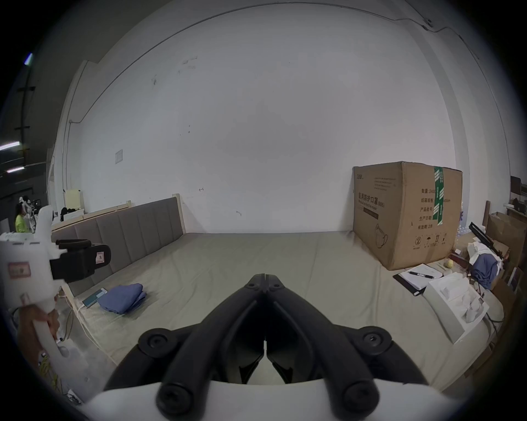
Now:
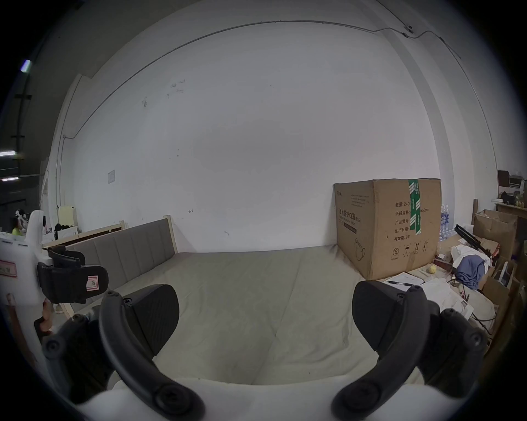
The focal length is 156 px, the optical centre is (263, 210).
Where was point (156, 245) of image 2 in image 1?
[164, 225]
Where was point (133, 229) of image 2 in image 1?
[139, 208]
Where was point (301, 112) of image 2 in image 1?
[321, 91]
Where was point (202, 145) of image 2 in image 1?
[216, 121]
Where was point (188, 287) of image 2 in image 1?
[197, 269]
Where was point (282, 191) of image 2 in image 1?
[300, 170]
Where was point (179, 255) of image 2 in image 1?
[187, 236]
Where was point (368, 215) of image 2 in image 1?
[393, 199]
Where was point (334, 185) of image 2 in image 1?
[354, 168]
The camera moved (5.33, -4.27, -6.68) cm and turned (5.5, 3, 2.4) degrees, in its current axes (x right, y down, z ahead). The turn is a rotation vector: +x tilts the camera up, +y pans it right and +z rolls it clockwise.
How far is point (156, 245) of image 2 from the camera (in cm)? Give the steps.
In image 1: (164, 225)
Lens distortion: too large to triangulate
Estimated depth ≈ 111.8 cm
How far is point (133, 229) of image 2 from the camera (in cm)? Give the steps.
In image 1: (139, 208)
Lens distortion: too large to triangulate
Estimated depth ≈ 90.0 cm
